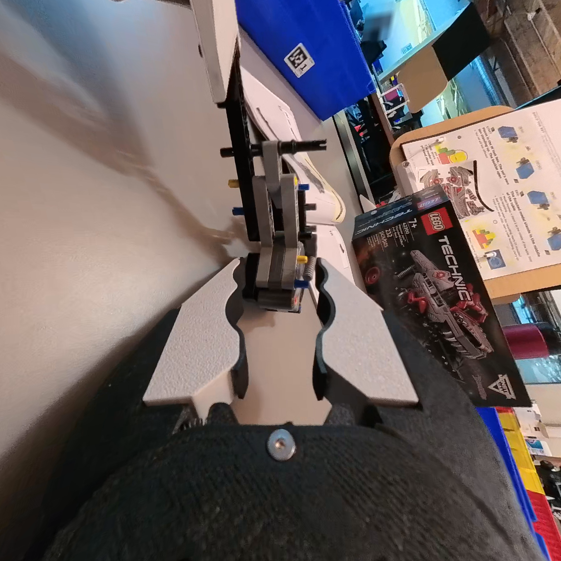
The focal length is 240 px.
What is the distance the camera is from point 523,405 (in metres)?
0.274

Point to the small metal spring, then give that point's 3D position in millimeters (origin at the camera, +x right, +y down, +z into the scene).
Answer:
[308, 272], at (17, -5, 147)

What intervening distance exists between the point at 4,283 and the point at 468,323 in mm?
403

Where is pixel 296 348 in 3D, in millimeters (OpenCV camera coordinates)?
(13, 55, 190)

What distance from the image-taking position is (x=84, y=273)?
95 mm

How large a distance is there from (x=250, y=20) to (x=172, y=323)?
392 mm

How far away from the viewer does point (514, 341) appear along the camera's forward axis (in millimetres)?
422

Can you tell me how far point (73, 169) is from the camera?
0.338 feet

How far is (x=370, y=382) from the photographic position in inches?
2.61

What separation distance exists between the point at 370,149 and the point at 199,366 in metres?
2.511

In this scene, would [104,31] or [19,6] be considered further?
[104,31]

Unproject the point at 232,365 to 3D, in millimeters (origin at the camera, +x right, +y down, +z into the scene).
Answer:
(-15, 25, 70)

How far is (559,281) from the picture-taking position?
1.252 feet

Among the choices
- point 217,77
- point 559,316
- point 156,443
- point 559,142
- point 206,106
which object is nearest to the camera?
point 156,443

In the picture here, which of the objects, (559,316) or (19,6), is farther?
(559,316)

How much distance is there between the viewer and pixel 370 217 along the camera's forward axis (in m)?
0.419

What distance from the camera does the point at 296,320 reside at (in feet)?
0.659

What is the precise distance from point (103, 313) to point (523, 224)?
23.00 inches
